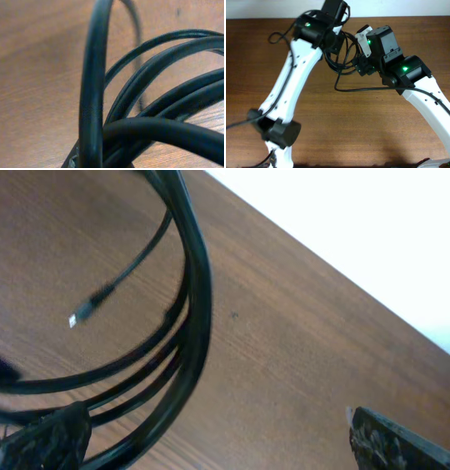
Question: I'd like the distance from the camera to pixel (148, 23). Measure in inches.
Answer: 14.4 inches

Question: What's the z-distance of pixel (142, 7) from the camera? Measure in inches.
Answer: 14.5 inches

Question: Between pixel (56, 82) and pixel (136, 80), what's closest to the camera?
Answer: Pixel (136, 80)

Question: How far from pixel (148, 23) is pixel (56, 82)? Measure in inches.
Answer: 8.2 inches

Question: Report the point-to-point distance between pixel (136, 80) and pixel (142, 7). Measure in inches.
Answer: 12.2 inches

